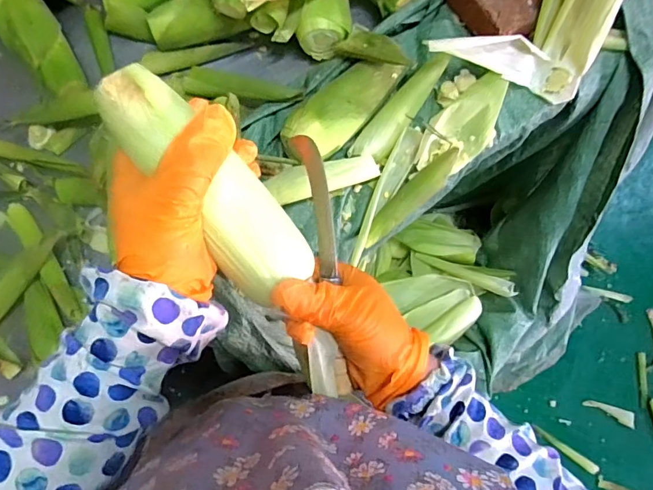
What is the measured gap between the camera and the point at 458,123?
572 mm

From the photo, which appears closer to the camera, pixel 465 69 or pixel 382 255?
pixel 465 69

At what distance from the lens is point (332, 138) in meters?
0.547

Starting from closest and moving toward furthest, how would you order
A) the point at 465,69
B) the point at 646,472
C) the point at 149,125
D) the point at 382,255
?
the point at 149,125, the point at 465,69, the point at 382,255, the point at 646,472

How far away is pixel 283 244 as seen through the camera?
33.3 centimetres

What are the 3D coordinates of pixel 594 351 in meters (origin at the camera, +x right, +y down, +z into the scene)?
(0.704, 0.281, 1.248)

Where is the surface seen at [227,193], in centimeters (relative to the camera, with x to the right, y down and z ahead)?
(-6.9, -3.6, 30.9)

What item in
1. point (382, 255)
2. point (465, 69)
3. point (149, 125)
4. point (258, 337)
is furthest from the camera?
point (382, 255)

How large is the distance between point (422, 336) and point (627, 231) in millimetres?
1196

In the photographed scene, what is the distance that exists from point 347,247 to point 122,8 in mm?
441

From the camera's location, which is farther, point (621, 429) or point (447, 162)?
point (621, 429)

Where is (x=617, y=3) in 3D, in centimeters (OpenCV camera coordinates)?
(31.9, -26.6, 52.2)

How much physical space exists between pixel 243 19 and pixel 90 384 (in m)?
0.477

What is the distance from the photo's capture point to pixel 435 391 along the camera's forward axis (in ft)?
1.112

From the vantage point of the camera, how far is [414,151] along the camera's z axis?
0.583m

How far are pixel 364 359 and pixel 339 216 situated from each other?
0.256 metres

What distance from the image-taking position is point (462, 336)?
88.1 centimetres

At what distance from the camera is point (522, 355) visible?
3.590 ft

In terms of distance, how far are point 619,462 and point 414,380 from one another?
121.8cm

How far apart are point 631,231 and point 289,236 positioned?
50.03 inches

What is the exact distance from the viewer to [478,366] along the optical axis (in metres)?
0.832

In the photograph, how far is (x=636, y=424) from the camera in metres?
1.225

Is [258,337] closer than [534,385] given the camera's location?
Yes
